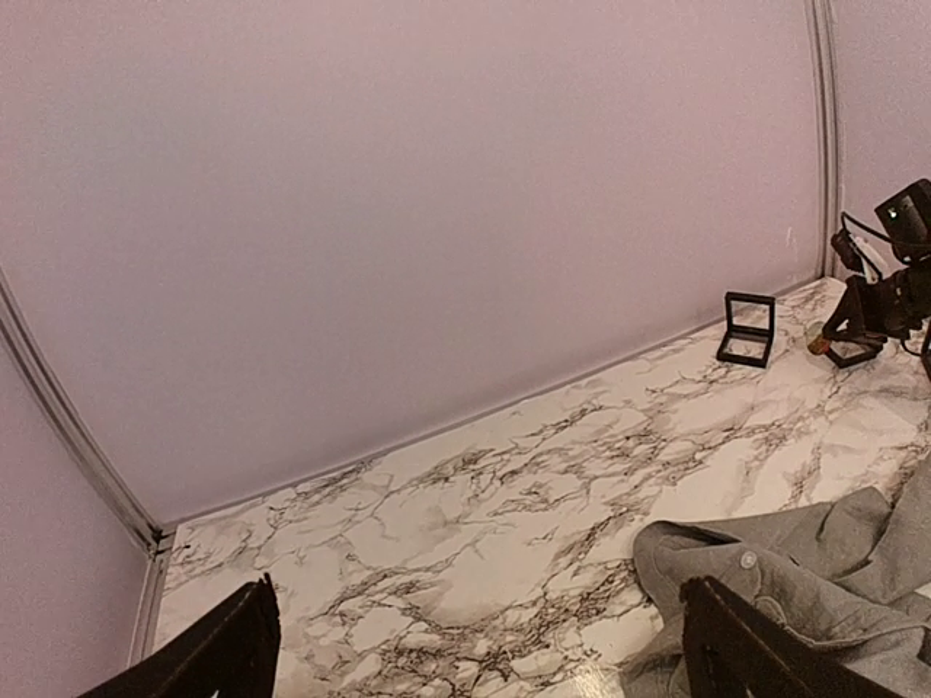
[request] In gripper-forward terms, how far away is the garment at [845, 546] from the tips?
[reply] ~6.0 in
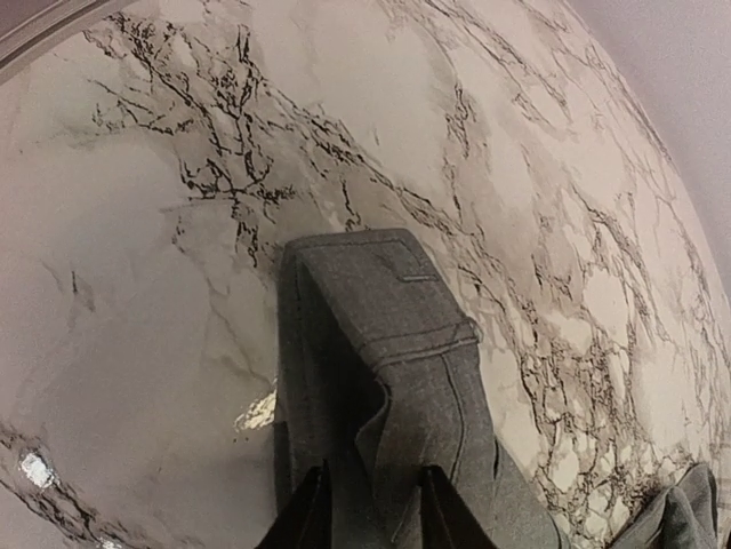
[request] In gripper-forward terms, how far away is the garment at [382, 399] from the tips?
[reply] ~0.7 in
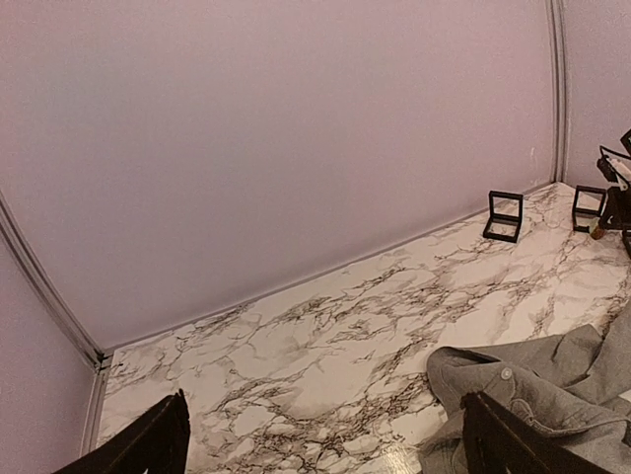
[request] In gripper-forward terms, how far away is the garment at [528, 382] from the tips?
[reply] ~4.5 in
